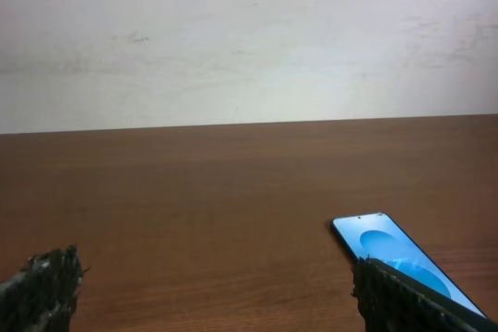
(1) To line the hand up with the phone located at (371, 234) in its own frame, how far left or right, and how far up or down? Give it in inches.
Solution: Move the gripper 6.7in right and 5.8in down.
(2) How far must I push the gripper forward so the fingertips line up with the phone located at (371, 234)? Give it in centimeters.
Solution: Close to 20.2cm.
